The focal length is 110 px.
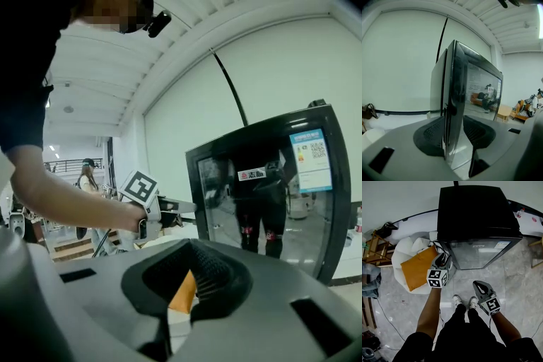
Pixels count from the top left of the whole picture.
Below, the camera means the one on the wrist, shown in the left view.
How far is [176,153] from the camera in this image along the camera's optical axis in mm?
1396

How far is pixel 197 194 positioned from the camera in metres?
0.30

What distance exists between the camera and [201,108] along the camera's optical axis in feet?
3.43

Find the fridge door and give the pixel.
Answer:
[271, 198]

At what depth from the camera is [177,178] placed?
1.44m

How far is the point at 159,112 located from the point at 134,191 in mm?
1832

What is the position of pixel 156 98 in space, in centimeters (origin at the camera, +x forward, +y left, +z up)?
(162.5, 45.9, 145.2)

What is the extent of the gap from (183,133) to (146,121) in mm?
1115

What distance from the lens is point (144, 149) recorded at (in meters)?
1.93

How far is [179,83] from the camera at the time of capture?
1.23 m

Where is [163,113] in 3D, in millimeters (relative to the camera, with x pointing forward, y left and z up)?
(1537, 301, 1065)

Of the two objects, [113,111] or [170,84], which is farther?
[113,111]

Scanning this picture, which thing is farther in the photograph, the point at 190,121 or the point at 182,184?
the point at 182,184

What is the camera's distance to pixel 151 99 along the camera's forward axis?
1647 millimetres

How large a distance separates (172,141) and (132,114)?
4.398 ft

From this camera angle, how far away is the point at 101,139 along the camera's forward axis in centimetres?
498.1

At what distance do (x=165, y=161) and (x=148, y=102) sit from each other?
123.4 centimetres

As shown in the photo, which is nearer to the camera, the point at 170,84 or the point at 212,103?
the point at 212,103
